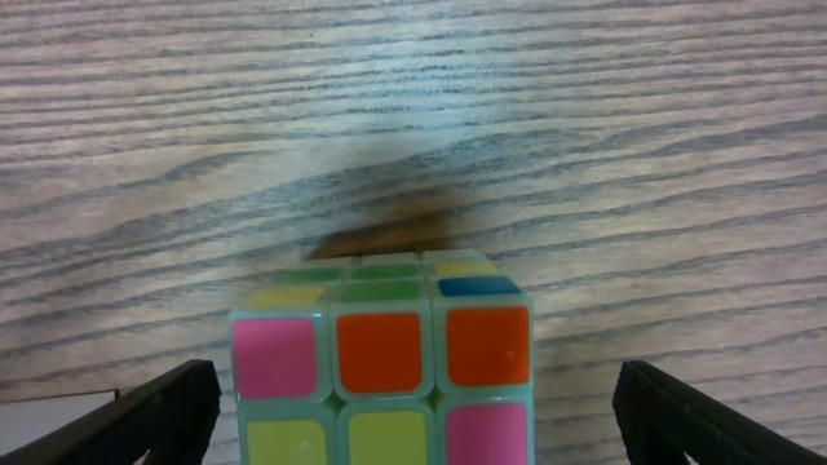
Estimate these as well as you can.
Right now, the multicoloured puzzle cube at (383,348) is 2.5cm from the gripper tips.
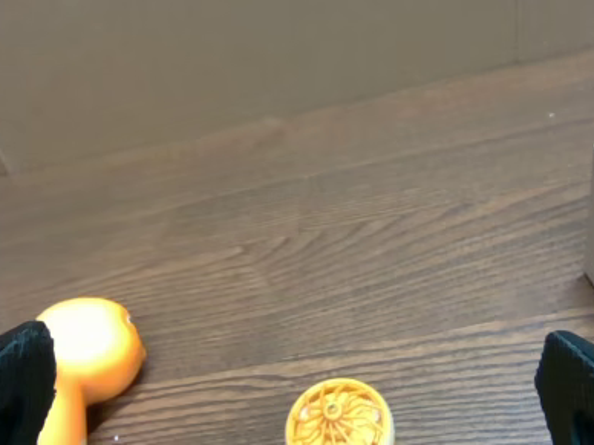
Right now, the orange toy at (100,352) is 22.9cm from the gripper tips.
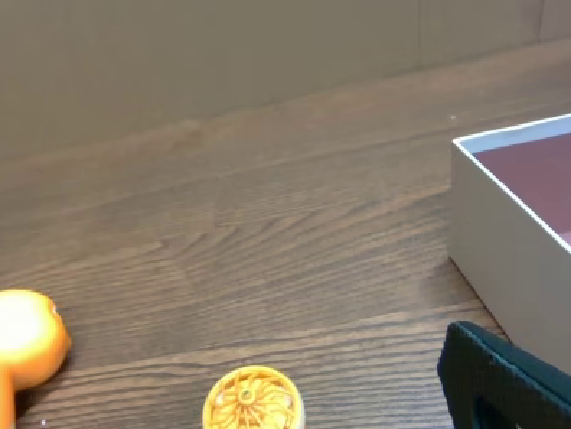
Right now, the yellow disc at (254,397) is 16.5cm from the gripper tips.
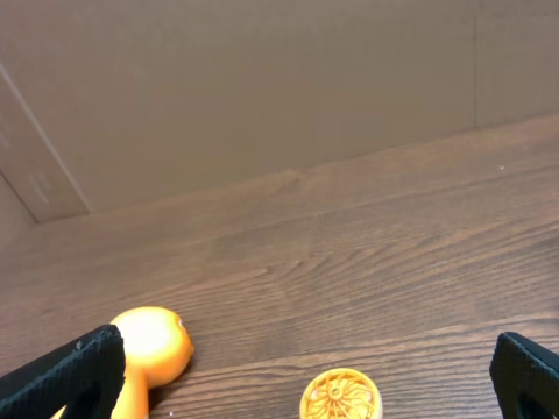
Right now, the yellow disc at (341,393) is 16.5cm from the gripper tips.
